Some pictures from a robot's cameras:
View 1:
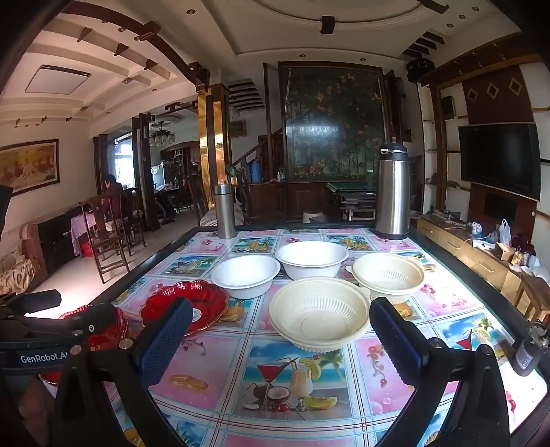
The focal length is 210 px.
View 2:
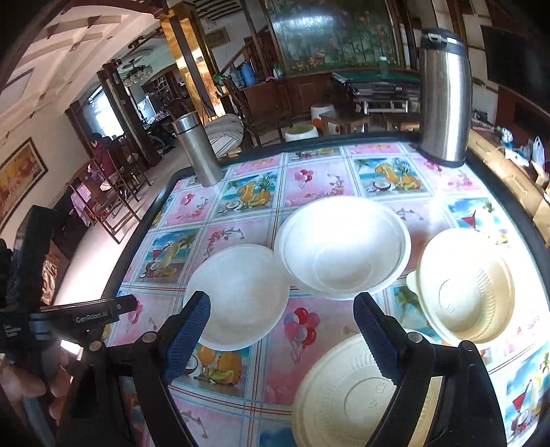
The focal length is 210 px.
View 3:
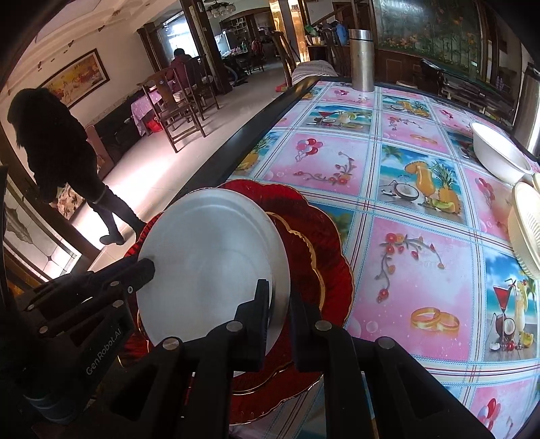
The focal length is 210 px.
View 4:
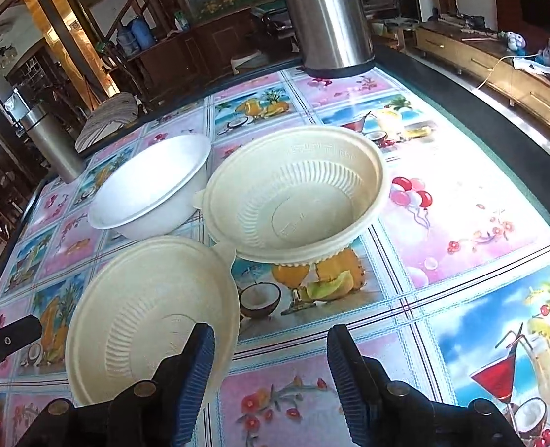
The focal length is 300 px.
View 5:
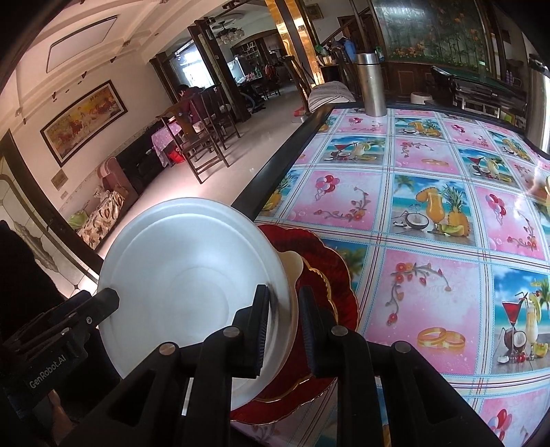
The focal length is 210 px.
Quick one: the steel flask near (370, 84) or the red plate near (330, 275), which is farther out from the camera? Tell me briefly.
The steel flask, it's more distant.
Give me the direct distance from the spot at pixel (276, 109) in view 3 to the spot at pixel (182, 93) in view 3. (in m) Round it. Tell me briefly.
Approximately 2.5 metres.
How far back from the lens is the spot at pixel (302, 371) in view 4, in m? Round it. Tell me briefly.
Close to 0.2 metres.
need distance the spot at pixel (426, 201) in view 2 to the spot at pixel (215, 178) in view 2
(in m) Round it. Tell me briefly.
Roughly 0.5 metres.
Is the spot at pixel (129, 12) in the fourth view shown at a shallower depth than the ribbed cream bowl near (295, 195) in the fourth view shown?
No.
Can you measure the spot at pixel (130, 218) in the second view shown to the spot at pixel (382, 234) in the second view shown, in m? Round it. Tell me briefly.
The distance is about 2.9 metres.
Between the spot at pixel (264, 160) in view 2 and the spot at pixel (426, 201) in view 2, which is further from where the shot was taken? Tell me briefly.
My answer is the spot at pixel (264, 160) in view 2.
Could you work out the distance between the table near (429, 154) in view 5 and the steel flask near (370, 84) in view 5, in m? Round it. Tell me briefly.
Looks like 0.3 metres.
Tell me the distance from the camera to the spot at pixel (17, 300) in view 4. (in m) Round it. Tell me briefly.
Its depth is about 0.3 metres.
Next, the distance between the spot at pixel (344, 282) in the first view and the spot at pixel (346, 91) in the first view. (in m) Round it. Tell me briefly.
Just about 3.8 metres.
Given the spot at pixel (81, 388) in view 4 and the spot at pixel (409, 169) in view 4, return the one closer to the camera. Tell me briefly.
The spot at pixel (81, 388) in view 4 is closest.
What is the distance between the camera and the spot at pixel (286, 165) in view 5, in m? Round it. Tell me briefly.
The depth is 0.4 metres.
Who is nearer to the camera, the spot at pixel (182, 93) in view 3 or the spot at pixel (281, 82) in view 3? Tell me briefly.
The spot at pixel (182, 93) in view 3, it seems.
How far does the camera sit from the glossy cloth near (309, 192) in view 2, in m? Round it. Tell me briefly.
That's 0.4 metres.
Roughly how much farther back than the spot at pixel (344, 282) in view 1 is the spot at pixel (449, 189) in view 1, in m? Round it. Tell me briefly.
1.9 metres farther.
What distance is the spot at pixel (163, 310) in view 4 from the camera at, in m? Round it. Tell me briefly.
Roughly 0.2 metres.
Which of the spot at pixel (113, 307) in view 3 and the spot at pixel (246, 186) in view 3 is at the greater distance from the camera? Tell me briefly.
The spot at pixel (246, 186) in view 3 lies farther out.
